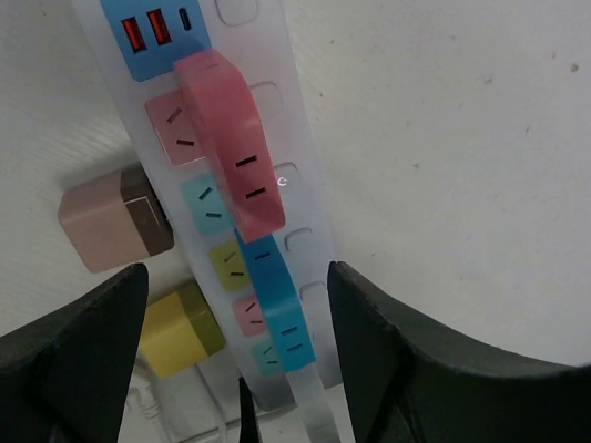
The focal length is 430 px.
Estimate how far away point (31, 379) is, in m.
0.071
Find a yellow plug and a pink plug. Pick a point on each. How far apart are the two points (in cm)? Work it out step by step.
Yellow plug: pixel (182, 335), depth ≈ 24.3 cm
Pink plug: pixel (218, 102), depth ≈ 12.2 cm
Gap in the image plane ≈ 10.9 cm
Depth gap = 24.3 − 12.2 = 12.1 cm
Distance = √(gap in the image plane² + depth gap²) = √(10.9² + 12.1²) = 16.3 cm
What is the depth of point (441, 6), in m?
0.233
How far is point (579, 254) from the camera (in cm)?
39.5
